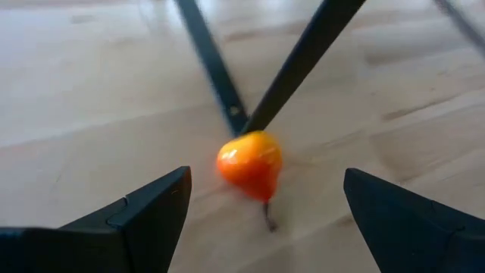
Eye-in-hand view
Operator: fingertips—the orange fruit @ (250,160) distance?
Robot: That's about 0.5 in.
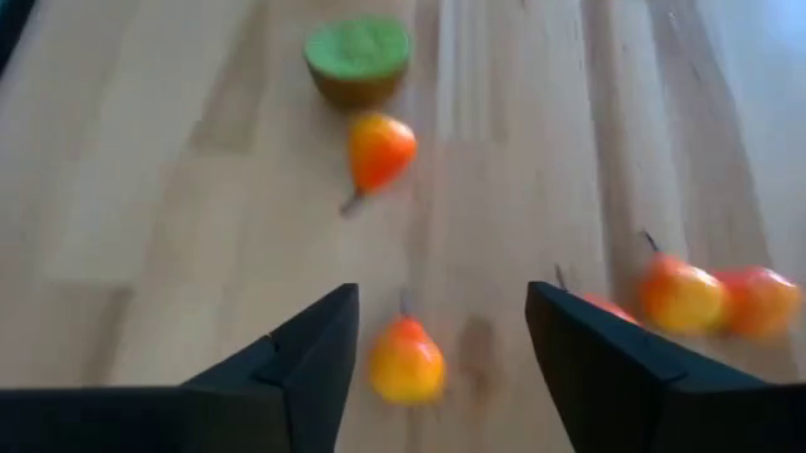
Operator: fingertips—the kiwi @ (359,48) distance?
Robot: That's about 5.4 in.
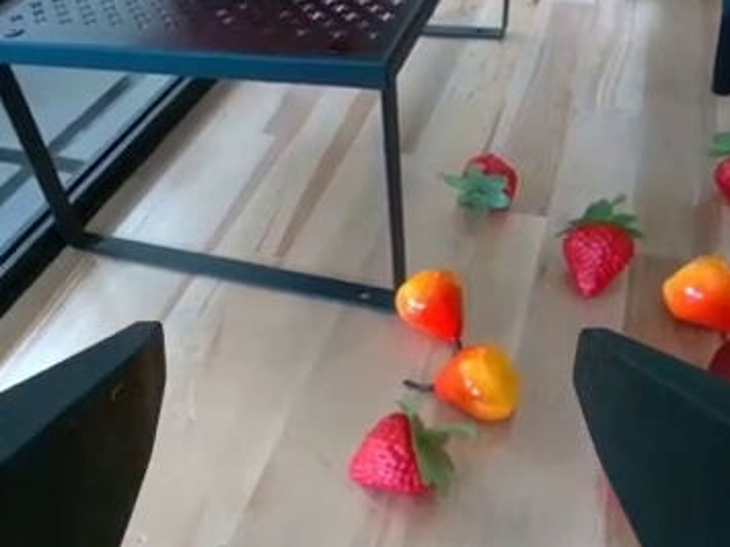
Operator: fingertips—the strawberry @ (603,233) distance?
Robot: That's about 9.9 in.
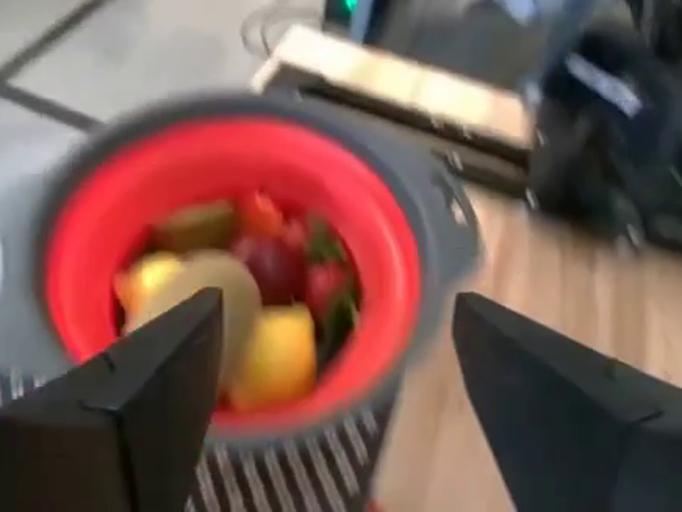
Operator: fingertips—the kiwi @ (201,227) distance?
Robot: That's about 7.5 in.
